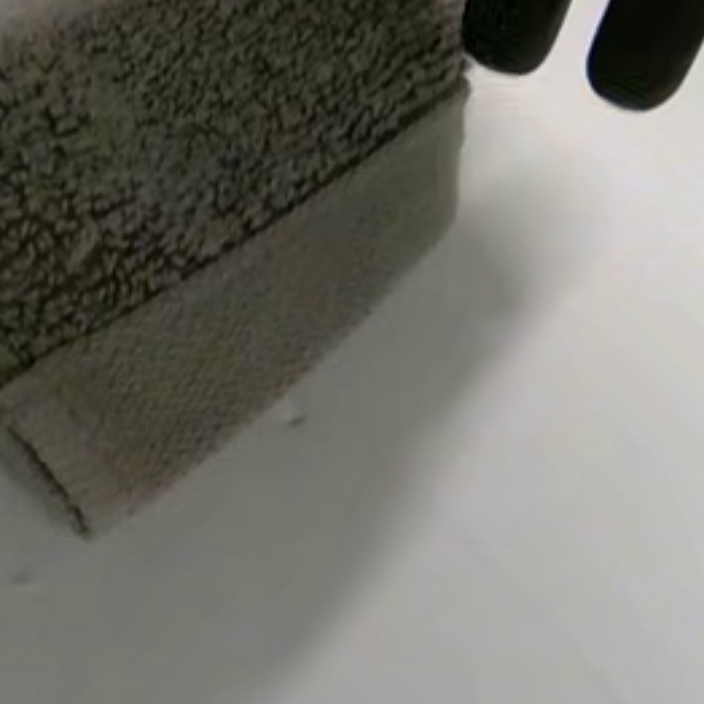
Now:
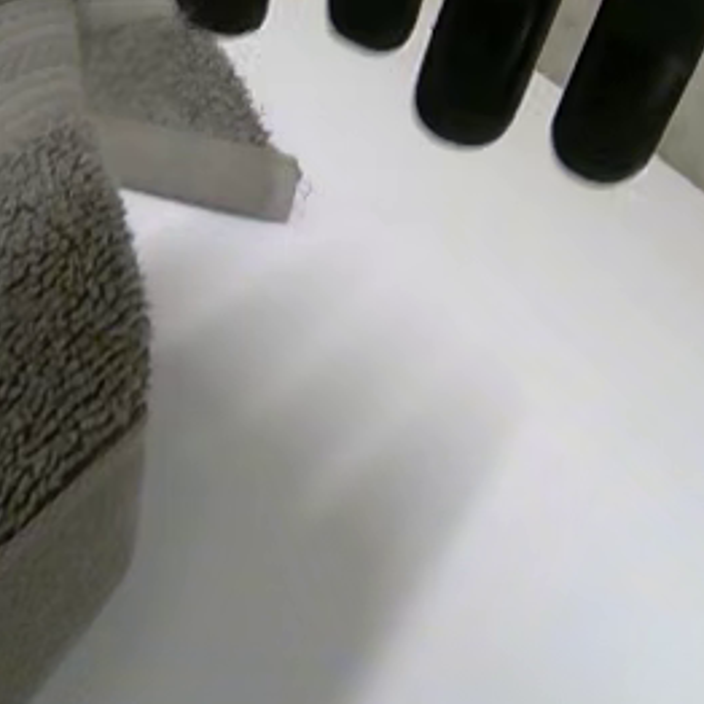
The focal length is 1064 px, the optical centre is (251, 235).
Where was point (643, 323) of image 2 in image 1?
out of view
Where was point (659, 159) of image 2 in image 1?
out of view
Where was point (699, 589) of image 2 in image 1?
out of view
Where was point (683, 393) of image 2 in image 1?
out of view
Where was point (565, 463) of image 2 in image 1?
out of view
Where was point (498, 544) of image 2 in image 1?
out of view
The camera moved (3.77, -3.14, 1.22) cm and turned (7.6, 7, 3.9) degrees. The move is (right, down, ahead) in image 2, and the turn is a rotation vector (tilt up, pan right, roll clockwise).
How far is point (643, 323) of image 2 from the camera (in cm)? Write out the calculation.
Match in image 1: out of view, so can't triangulate
Depth ≈ 36.8 cm
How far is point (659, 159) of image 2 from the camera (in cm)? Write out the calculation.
Match in image 1: out of view, so can't triangulate
Depth ≈ 58.9 cm
